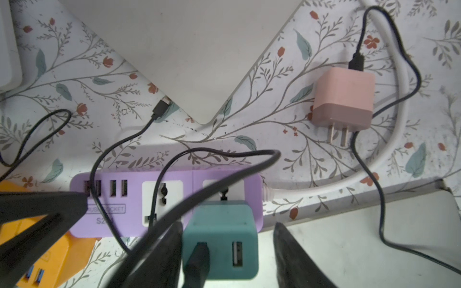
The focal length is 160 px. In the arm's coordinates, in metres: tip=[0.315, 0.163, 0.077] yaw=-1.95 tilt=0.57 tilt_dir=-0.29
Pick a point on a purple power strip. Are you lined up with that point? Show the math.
Purple power strip: pixel (122, 207)
Going straight down, the gripper lands at: (229, 232)
Offset right in the image: about -0.090 m
Offset up in the image: about 0.004 m
Image right, in the arm's axes = (cos(yaw), sin(yaw)) = (cos(-1.95), sin(-1.95)) = (-0.370, -0.929)
Image up, in the arm's axes = (-sin(yaw), cos(yaw)) = (0.929, -0.370)
Move = offset right * image right + offset up * image up = -0.090 * (-0.370, -0.929) + 0.004 * (0.929, -0.370) = (0.037, 0.082) m
Target = tip + move = (0.315, 0.163) + (0.037, 0.082) = (0.352, 0.245) m
Length of the move = sqrt(0.037^2 + 0.082^2) = 0.090 m
Lined up (within 0.02 m)? 0.090 >= 0.02, so no
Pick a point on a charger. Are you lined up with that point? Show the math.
Charger: pixel (343, 102)
Going straight down, the gripper lands at: (229, 232)
Offset right in the image: about 0.095 m
Offset up in the image: about 0.086 m
Image right, in the arm's axes = (cos(yaw), sin(yaw)) = (cos(-1.95), sin(-1.95)) = (-0.370, -0.929)
Image up, in the arm's axes = (-sin(yaw), cos(yaw)) = (0.929, -0.370)
Move = offset right * image right + offset up * image up = 0.095 * (-0.370, -0.929) + 0.086 * (0.929, -0.370) = (0.045, -0.120) m
Target = tip + move = (0.315, 0.163) + (0.045, -0.120) = (0.360, 0.043) m
Length of the move = sqrt(0.045^2 + (-0.120)^2) = 0.128 m
Lined up (within 0.02 m)? 0.128 >= 0.02, so no
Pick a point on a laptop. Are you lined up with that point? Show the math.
Laptop: pixel (194, 44)
Going straight down, the gripper lands at: (229, 232)
Offset right in the image: about -0.036 m
Offset up in the image: about 0.143 m
Image right, in the arm's axes = (cos(yaw), sin(yaw)) = (cos(-1.95), sin(-1.95)) = (-0.370, -0.929)
Image up, in the arm's axes = (-sin(yaw), cos(yaw)) = (0.929, -0.370)
Move = offset right * image right + offset up * image up = -0.036 * (-0.370, -0.929) + 0.143 * (0.929, -0.370) = (0.146, -0.019) m
Target = tip + move = (0.315, 0.163) + (0.146, -0.019) = (0.461, 0.144) m
Length of the move = sqrt(0.146^2 + (-0.019)^2) = 0.147 m
Lined up (within 0.02 m)? 0.147 >= 0.02, so no
